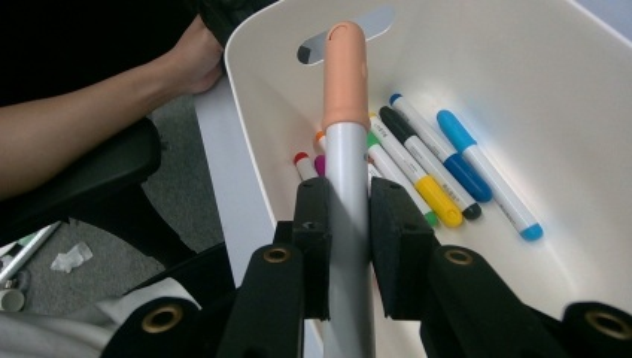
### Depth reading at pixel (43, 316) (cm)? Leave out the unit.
35.0

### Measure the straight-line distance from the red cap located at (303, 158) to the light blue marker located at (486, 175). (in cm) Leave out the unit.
15.9

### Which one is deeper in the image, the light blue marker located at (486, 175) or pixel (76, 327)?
pixel (76, 327)

